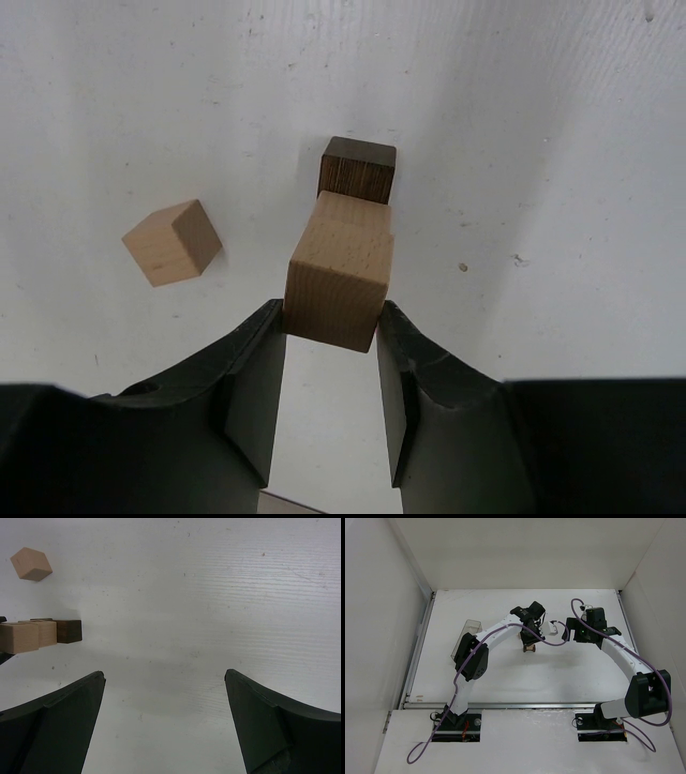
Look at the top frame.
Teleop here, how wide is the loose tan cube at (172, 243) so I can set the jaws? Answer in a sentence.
The estimated width of the loose tan cube at (172, 243) is 4.0 cm.
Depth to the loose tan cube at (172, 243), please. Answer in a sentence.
The distance from the camera to the loose tan cube at (172, 243) is 19.4 cm.
